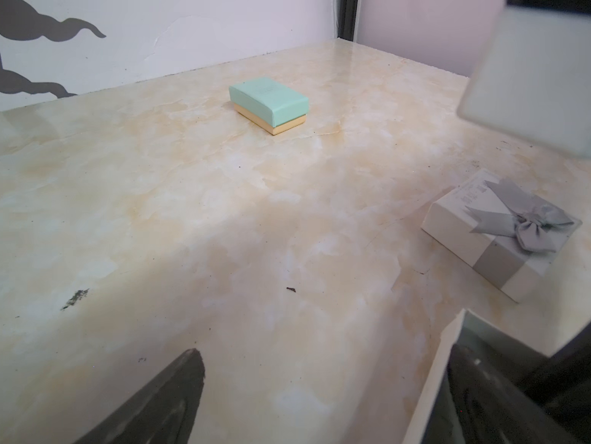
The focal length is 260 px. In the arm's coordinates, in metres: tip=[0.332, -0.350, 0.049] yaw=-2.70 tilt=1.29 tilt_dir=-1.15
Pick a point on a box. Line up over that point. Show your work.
Box: pixel (513, 267)
Going straight down, the gripper lands at: (318, 395)
Offset right in the picture: about 0.119 m
Offset up in the picture: about 0.060 m
Picture right, in the arm's axes = (cos(yaw), sin(yaw)) = (cos(-2.70), sin(-2.70)) = (-0.904, -0.427)
Picture up, in the arm's axes = (-sin(yaw), cos(yaw)) = (0.427, -0.904)
Move = offset right * picture right + offset up * picture up = 0.119 * (-0.904, -0.427) + 0.060 * (0.427, -0.904) = (-0.082, -0.105) m
New position = tip + move = (0.332, -0.350) + (-0.082, -0.105) = (0.250, -0.455) m
Length of the move = sqrt((-0.082)^2 + (-0.105)^2) = 0.133 m
Lined up already (within 0.02 m)? 0.133 >= 0.02, so no
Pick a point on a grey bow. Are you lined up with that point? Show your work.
Grey bow: pixel (536, 215)
Going straight down, the gripper lands at: (318, 395)
Offset right in the picture: about 0.153 m
Offset up in the picture: about 0.098 m
Picture right, in the arm's axes = (cos(yaw), sin(yaw)) = (cos(-2.70), sin(-2.70)) = (-0.904, -0.427)
Picture up, in the arm's axes = (-sin(yaw), cos(yaw)) = (0.427, -0.904)
Move = offset right * picture right + offset up * picture up = 0.153 * (-0.904, -0.427) + 0.098 * (0.427, -0.904) = (-0.096, -0.154) m
New position = tip + move = (0.332, -0.350) + (-0.096, -0.154) = (0.236, -0.504) m
Length of the move = sqrt((-0.096)^2 + (-0.154)^2) = 0.181 m
Lined up (within 0.02 m)? 0.181 >= 0.02, so no
